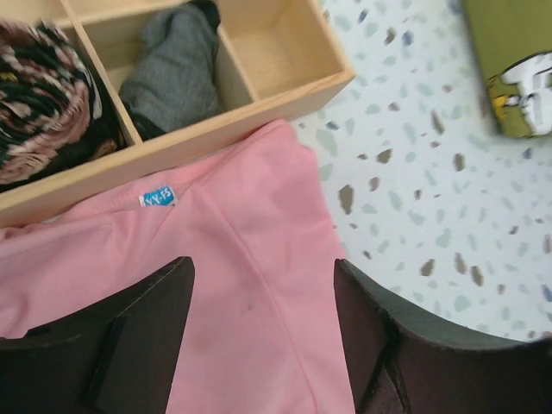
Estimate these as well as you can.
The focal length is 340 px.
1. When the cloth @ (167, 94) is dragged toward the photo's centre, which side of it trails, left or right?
left
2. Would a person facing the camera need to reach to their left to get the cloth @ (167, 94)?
no
